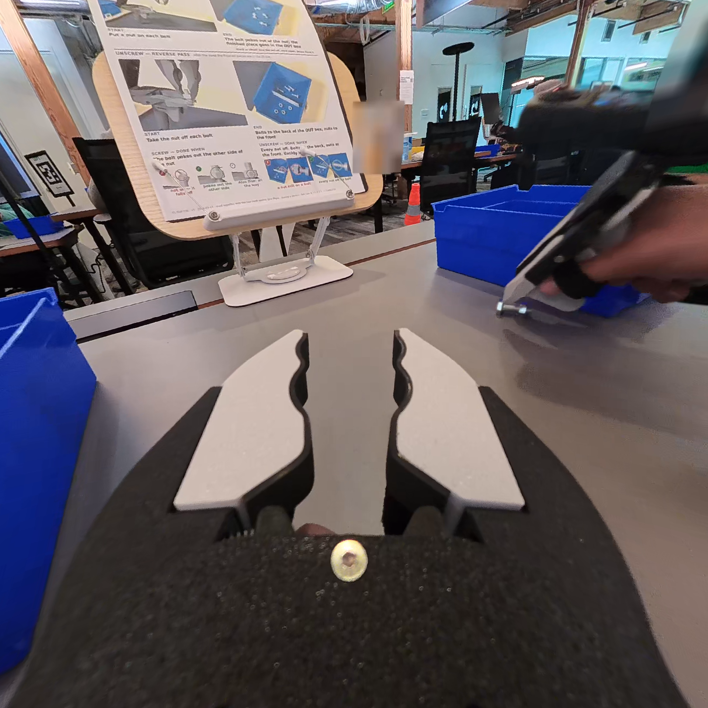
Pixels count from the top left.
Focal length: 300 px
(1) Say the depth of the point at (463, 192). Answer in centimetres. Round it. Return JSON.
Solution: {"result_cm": 275}
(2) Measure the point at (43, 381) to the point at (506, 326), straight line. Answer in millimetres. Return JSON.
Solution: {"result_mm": 425}
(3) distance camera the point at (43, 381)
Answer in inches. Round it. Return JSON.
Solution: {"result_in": 9}
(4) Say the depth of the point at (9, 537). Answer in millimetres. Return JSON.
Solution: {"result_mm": 147}
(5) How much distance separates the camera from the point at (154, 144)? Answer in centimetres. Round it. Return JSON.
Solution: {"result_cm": 36}
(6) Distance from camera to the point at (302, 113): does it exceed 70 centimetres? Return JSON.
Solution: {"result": false}
